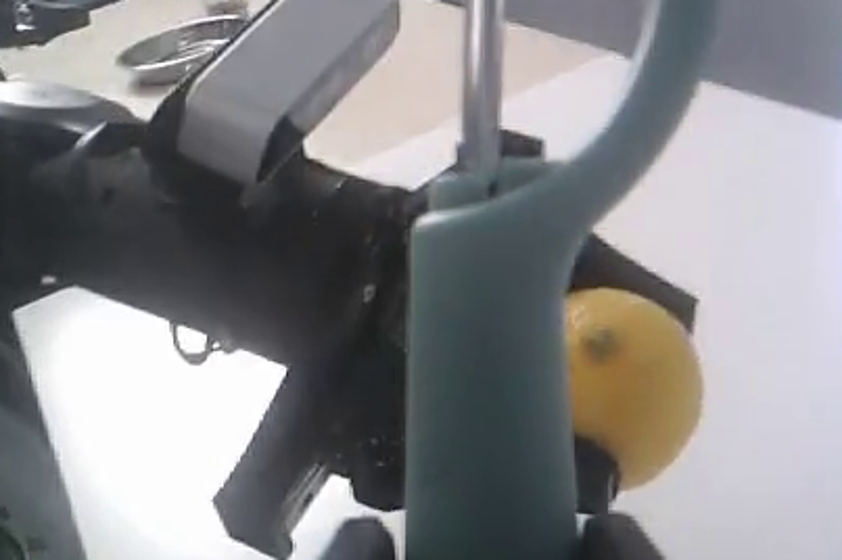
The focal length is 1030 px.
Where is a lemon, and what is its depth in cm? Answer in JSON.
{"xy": [634, 375], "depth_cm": 27.3}
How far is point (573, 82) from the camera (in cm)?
124.3
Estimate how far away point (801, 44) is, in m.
1.317
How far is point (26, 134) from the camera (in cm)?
34.8
